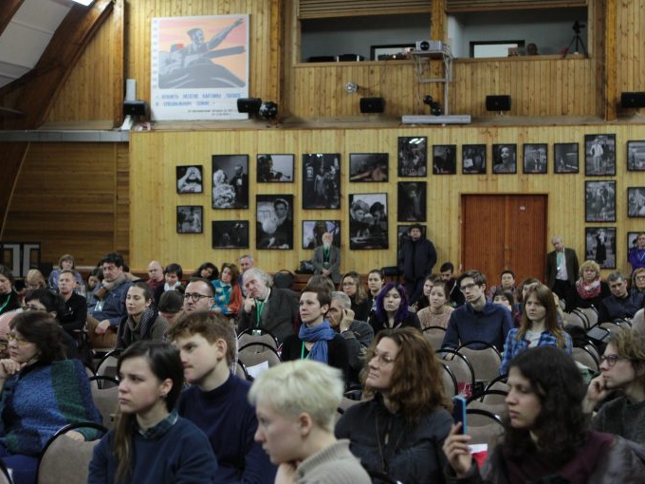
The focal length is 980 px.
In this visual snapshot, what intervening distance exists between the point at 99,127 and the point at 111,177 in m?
1.12

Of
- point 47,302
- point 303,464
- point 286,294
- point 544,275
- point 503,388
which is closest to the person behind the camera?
point 303,464

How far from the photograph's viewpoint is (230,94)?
20528 millimetres

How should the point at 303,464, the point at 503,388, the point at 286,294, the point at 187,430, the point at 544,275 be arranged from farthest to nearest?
the point at 544,275, the point at 286,294, the point at 503,388, the point at 187,430, the point at 303,464

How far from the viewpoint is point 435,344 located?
966cm

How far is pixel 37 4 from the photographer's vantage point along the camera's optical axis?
63.9ft

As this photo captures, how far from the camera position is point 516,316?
36.9 ft

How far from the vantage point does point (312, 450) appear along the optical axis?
297 cm

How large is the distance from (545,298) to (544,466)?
155 inches

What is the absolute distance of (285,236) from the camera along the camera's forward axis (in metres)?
19.9

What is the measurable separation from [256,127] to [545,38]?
6258mm

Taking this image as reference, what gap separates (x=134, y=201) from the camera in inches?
810

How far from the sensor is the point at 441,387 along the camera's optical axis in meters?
4.45

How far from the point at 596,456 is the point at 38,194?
1966 cm

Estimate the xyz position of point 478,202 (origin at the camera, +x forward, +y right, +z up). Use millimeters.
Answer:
(19205, 3055, 771)

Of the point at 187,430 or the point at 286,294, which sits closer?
the point at 187,430

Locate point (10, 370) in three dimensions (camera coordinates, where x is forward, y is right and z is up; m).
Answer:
(5.36, -1.72, -0.71)

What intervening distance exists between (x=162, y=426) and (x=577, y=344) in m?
5.22

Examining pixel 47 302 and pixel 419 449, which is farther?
pixel 47 302

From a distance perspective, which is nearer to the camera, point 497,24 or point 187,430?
point 187,430

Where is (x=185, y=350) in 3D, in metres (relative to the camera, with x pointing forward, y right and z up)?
(4.64, -0.65, -0.52)

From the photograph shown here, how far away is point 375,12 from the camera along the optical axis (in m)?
20.0

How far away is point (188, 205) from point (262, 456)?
16222 mm
